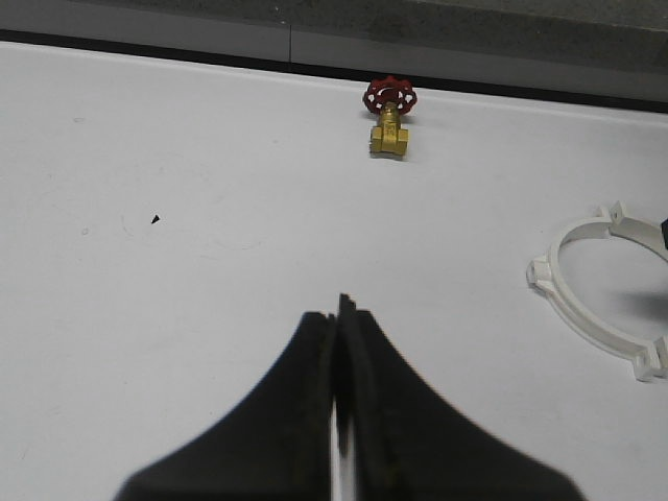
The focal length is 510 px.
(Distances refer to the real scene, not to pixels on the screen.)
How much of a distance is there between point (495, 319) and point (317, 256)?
0.14 metres

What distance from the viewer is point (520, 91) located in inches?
22.26

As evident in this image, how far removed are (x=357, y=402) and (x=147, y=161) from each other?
0.41m

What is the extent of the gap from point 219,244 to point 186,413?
0.13 m

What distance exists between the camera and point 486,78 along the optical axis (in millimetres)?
558

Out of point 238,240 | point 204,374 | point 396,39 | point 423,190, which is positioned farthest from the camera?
point 396,39

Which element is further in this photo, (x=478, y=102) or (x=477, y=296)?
(x=478, y=102)

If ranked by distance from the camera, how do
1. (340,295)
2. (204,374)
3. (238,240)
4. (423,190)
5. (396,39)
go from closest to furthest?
1. (204,374)
2. (340,295)
3. (238,240)
4. (423,190)
5. (396,39)

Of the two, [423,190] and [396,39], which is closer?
[423,190]

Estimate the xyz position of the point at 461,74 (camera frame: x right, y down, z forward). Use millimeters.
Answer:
(137, -165, 556)

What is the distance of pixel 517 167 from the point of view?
49.1 cm

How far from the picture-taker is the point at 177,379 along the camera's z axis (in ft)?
1.07

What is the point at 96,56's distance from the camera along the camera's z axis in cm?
54.2

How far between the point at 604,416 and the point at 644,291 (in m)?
0.12

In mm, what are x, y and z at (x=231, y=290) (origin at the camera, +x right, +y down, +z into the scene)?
(-75, 46, 371)

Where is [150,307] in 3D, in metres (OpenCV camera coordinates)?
(-0.128, 0.055, 0.356)

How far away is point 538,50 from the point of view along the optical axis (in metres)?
0.52

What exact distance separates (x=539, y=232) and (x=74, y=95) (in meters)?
0.45

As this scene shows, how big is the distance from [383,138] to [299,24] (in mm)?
154

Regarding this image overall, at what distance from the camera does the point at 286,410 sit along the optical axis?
0.08 metres

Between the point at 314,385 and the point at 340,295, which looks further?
the point at 340,295

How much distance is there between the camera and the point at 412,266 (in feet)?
1.32

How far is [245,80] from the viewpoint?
1.775ft
